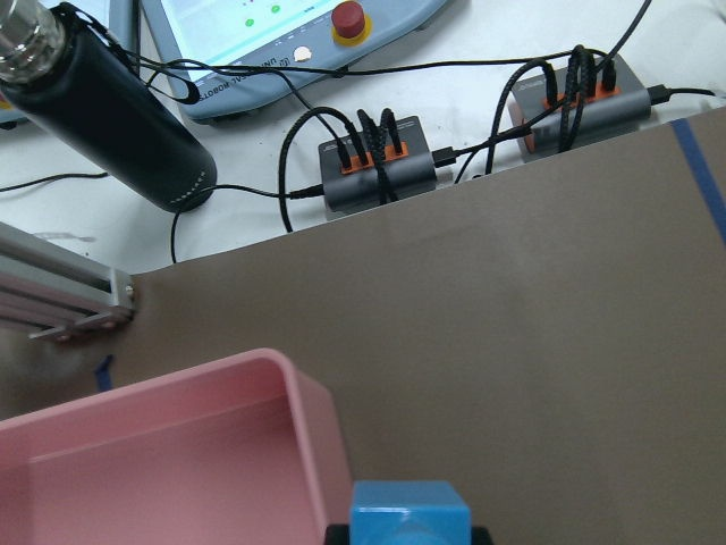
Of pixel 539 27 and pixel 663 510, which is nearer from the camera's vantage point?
pixel 663 510

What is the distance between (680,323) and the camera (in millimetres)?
295

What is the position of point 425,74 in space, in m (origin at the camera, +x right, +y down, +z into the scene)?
(0.058, -0.184, 0.491)

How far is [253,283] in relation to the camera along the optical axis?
34.8cm

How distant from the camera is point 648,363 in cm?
29.2

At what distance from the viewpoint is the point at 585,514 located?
0.28 meters

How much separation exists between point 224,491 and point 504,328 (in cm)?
19.4

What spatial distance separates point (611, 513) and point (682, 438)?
0.06 m

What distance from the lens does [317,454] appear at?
8.82 inches

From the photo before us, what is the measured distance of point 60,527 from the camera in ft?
1.07

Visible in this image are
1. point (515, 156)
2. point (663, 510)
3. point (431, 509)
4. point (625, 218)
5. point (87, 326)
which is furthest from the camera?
point (515, 156)

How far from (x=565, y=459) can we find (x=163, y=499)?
23.7cm

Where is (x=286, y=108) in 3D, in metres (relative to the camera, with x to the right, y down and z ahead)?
(-0.076, -0.158, 0.510)

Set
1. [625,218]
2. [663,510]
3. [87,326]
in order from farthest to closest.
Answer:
[87,326] > [625,218] > [663,510]

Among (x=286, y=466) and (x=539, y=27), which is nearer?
(x=286, y=466)

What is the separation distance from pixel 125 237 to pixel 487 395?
0.38 meters

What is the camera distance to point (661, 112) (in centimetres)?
43.0

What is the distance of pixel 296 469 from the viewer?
1.020ft

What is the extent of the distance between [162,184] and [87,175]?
0.14m

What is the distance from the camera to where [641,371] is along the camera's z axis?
0.958 ft

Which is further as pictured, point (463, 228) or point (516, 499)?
point (463, 228)

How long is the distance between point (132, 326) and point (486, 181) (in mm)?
254

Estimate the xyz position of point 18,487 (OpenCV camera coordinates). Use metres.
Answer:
(-0.224, 0.141, 0.338)
